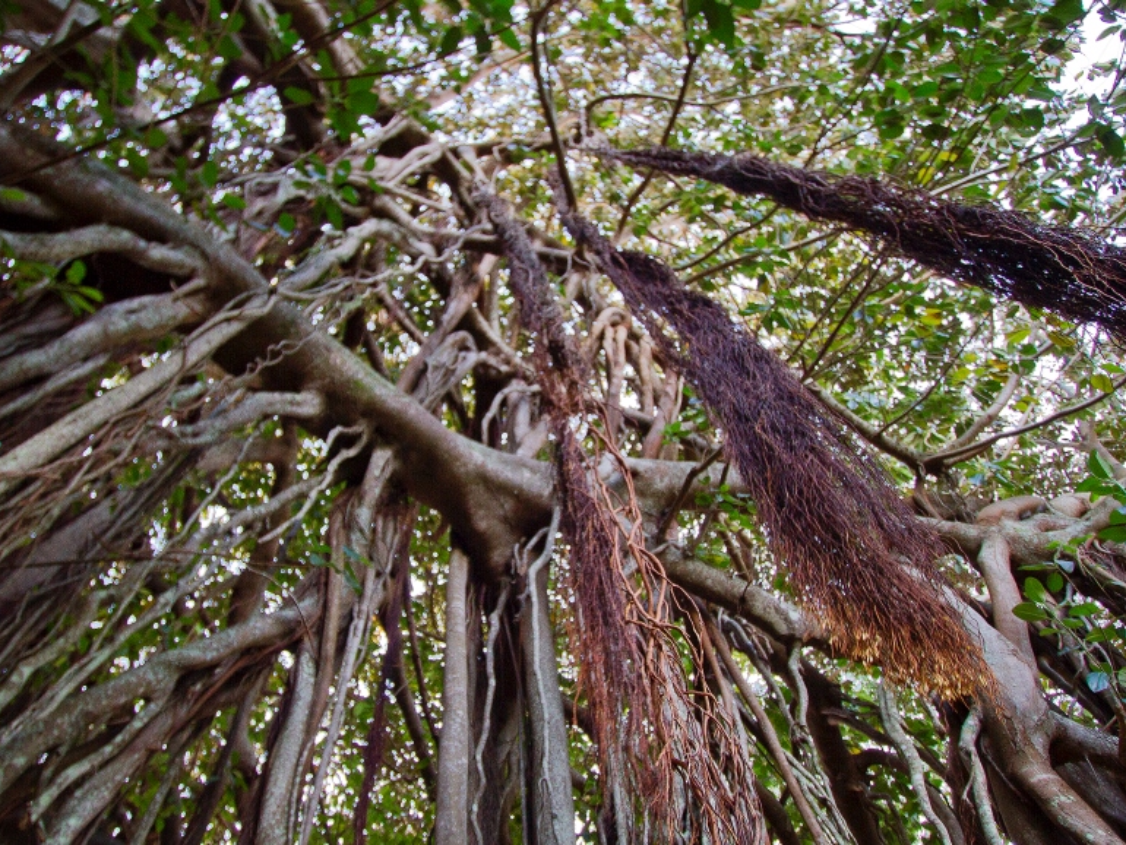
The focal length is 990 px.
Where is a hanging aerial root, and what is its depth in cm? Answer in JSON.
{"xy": [806, 484], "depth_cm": 240.6}
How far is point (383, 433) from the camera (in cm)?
290.1
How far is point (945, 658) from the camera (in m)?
2.168
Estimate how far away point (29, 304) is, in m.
2.603
